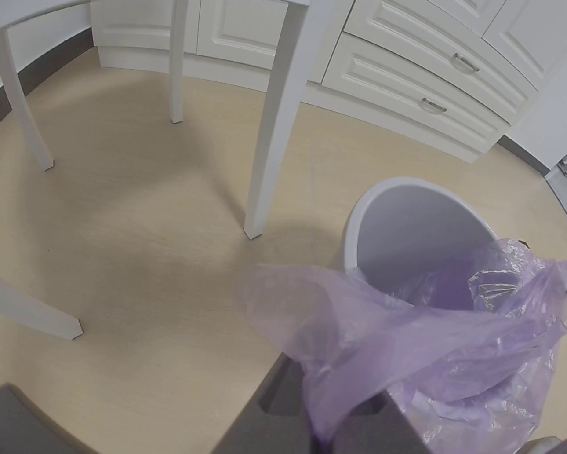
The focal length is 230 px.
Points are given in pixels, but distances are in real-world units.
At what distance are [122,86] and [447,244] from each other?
912 millimetres

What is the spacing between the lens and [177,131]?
1.675 feet

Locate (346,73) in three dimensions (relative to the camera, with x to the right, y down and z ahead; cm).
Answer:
(18.0, -47.2, 59.0)

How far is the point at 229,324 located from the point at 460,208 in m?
0.351

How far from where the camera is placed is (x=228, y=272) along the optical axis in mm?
368

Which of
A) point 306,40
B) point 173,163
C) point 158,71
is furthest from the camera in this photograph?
point 158,71

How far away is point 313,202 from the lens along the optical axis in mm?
484

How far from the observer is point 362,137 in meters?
0.675

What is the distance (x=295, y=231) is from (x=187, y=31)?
0.659 m

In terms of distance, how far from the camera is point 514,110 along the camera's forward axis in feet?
1.725

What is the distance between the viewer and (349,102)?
2.241ft

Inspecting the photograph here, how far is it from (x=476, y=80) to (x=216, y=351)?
998 millimetres

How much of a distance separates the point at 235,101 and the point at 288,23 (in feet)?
1.807

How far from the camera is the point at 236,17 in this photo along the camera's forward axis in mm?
478

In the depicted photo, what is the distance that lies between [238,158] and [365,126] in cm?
49.0

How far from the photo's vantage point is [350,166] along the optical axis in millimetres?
579

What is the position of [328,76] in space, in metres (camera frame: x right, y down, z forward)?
(0.128, -0.466, 0.608)

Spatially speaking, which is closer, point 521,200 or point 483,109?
point 483,109

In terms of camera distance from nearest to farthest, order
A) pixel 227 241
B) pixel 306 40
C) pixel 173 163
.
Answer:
1. pixel 306 40
2. pixel 227 241
3. pixel 173 163

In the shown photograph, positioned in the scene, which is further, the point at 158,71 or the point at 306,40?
the point at 158,71

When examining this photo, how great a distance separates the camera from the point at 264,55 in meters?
0.572

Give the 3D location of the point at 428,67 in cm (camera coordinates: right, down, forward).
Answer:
(43.2, -49.0, 50.7)

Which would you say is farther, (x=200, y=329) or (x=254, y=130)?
(x=254, y=130)
